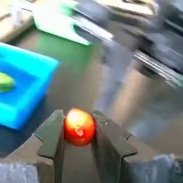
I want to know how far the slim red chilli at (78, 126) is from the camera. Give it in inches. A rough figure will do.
The depth is 3 inches.
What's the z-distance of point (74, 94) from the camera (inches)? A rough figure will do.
13 inches from the camera.
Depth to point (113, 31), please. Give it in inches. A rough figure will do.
It's about 7 inches away.
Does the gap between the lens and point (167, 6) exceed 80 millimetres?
Yes.
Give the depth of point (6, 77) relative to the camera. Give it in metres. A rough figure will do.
Roughly 0.28 metres from the viewpoint.
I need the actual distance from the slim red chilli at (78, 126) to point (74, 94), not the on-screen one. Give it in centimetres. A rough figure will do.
Roughly 23 centimetres in a straight line.
